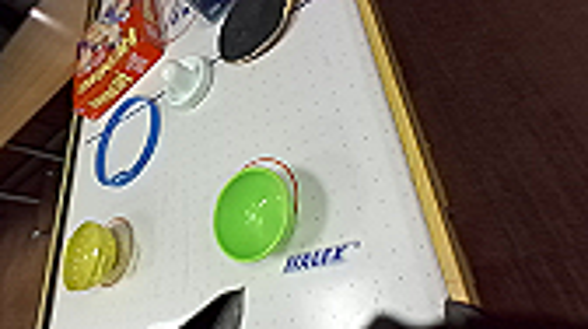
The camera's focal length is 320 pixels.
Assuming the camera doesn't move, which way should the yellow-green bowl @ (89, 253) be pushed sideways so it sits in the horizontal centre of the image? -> Right.
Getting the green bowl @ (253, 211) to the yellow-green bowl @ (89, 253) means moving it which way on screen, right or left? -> Left.
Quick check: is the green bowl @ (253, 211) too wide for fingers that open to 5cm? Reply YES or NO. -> YES.
